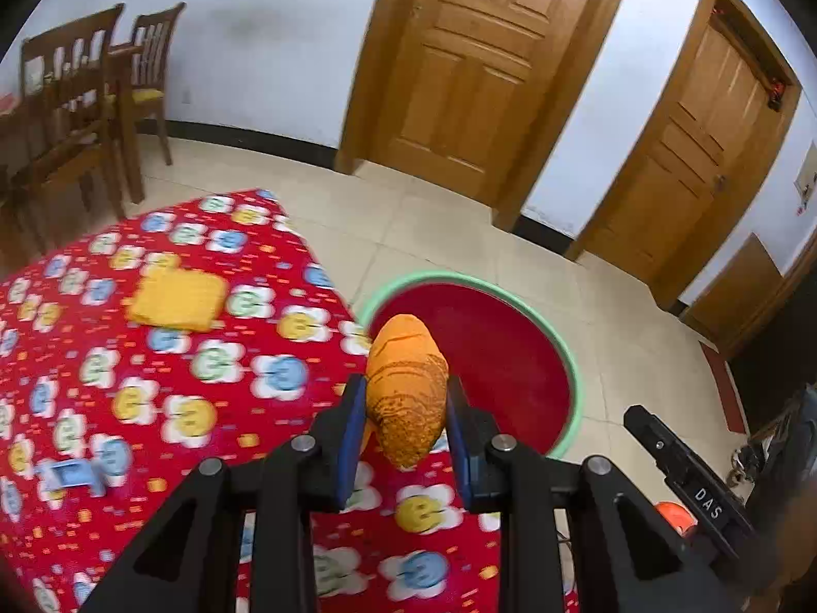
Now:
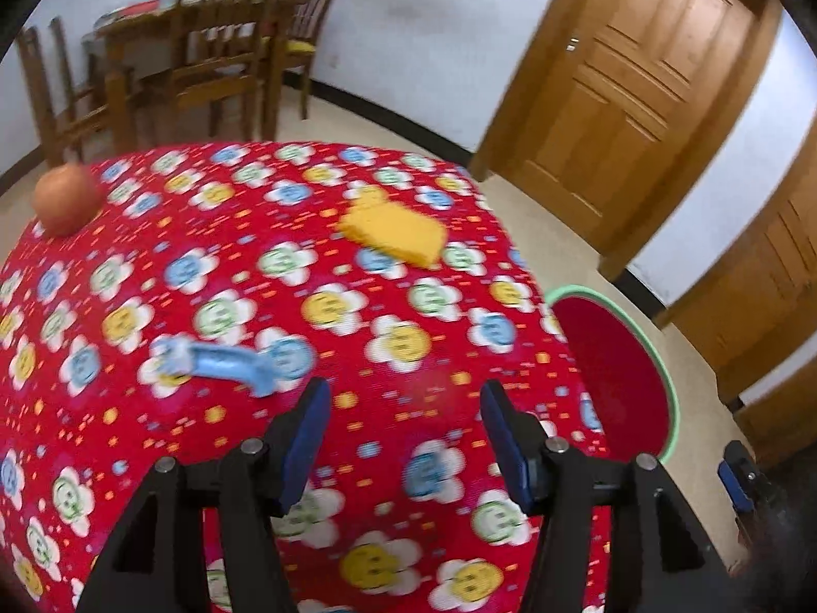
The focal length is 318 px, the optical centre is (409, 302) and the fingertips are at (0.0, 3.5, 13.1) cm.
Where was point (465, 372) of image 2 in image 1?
[251, 433]
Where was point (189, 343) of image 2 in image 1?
[55, 463]
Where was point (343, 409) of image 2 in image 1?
[156, 492]
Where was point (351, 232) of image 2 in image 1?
[139, 318]
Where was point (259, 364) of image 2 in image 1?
[95, 469]
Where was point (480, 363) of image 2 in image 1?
[267, 418]
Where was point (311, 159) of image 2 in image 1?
[117, 245]
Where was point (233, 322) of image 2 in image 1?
[75, 435]
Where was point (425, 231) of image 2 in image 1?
[200, 291]
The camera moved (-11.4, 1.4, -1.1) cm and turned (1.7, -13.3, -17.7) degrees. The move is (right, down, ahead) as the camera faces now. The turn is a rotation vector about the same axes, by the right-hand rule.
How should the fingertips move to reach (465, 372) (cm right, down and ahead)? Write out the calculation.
Match in image 1: (251, 433)
Lens distortion: too large to triangulate
Depth by eye ≈ 19.8 cm
Right of the camera ≈ 3.6 cm
Down from the camera ≈ 4.5 cm
Offset = (right, down, depth) - fingertips = (3.6, 4.5, 19.8) - (0.0, 3.5, 13.1) = (3.6, 1.0, 6.7) cm
Between the fingers? no
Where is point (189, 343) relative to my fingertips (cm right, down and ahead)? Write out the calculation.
Match in image 1: (55, 463)
Lens distortion: too large to triangulate
Depth by eye ≈ 13.8 cm
Right of the camera ≈ -11.7 cm
Down from the camera ≈ 2.2 cm
Offset = (right, down, depth) - fingertips = (-11.7, 2.2, 13.8) - (0.0, 3.5, 13.1) = (-11.7, -1.3, 0.7) cm
Between the fingers? no
